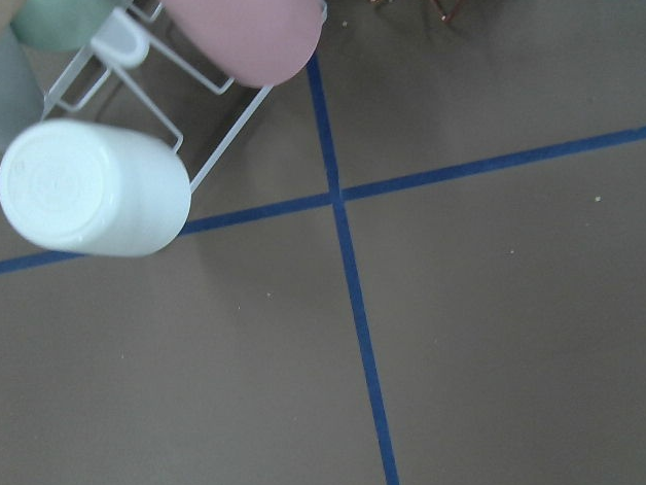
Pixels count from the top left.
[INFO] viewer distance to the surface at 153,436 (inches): 15.7
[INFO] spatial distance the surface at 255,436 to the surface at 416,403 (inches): 5.3
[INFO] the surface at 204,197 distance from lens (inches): 15.7
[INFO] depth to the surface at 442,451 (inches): 15.4
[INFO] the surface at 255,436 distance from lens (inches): 15.6
